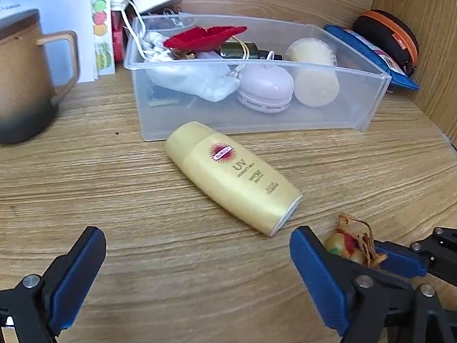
If this photo were rotated a full 360 degrees, would the golden-yellow tube bottle at (224, 168) end up to the left or right of the brown mug?
Options: left | right
right
If you rotated the image a half turn, which side of the brown mug would the golden-yellow tube bottle at (224, 168) be on, right or left?
Options: right | left
left
